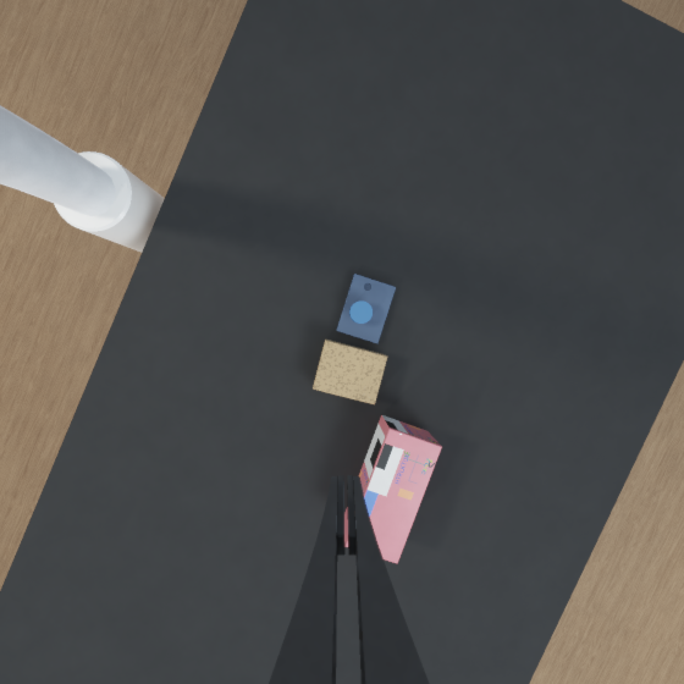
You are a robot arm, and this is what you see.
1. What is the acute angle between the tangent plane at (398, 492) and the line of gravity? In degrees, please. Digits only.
90
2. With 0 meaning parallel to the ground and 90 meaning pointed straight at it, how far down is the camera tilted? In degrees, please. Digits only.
86
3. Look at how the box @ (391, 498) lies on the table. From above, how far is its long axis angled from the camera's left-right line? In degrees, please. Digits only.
70
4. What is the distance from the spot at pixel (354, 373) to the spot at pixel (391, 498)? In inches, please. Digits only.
6
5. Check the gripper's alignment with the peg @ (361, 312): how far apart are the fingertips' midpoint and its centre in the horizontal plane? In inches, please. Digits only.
3
